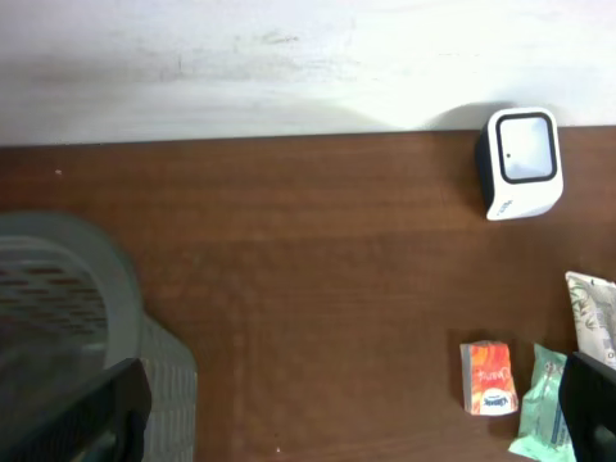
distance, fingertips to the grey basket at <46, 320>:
41.5 cm
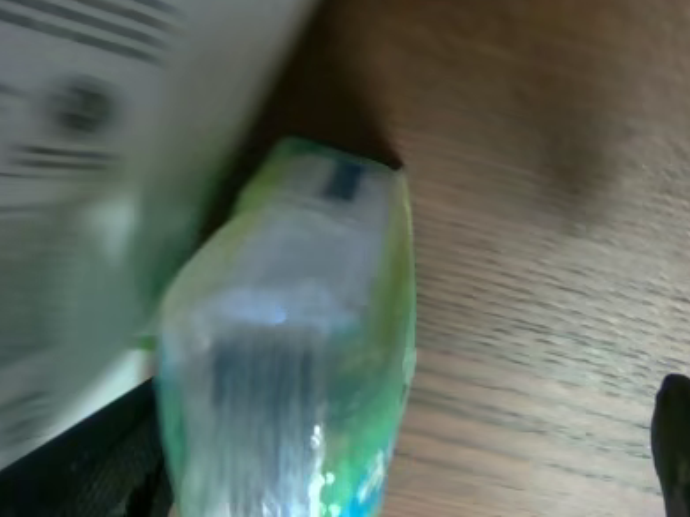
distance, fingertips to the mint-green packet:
3.6 cm
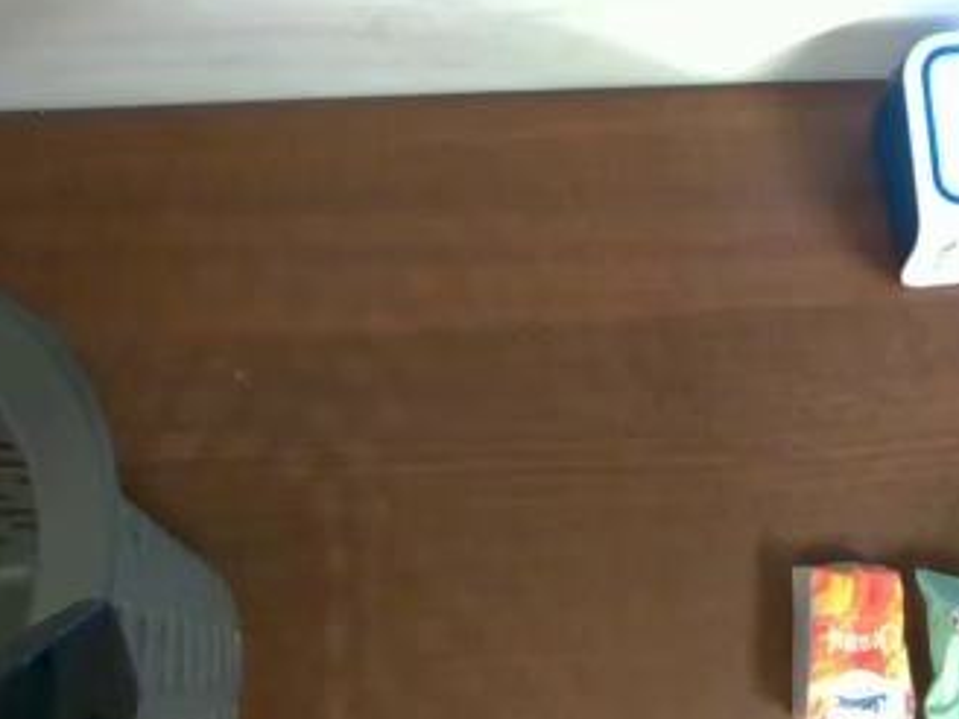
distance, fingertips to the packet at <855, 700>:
40.9 cm
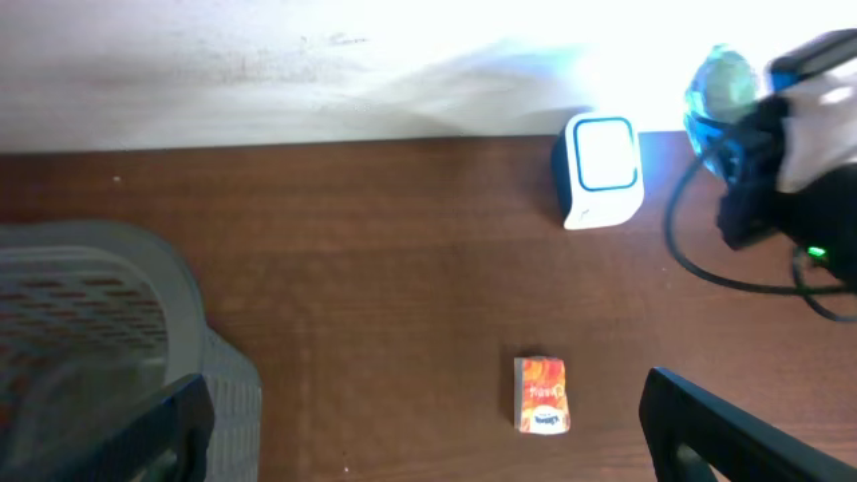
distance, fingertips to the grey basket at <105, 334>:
42.7 cm
